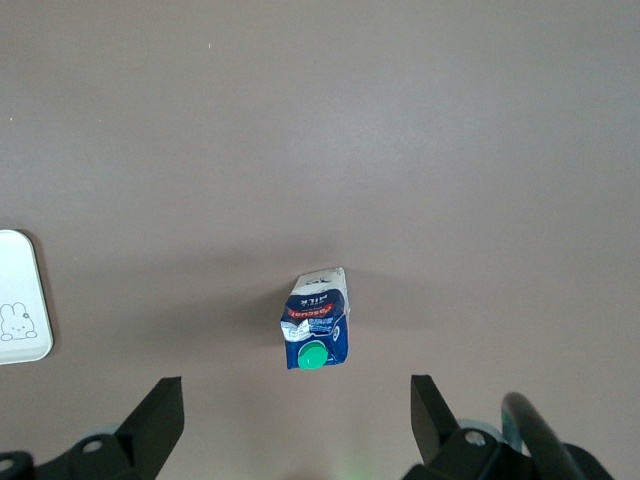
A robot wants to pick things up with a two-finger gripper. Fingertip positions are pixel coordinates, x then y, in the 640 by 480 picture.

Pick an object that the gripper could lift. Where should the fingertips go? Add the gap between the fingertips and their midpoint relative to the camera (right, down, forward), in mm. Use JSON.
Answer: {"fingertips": [[277, 336], [353, 330]], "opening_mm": 88, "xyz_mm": [-8, 106, 445]}

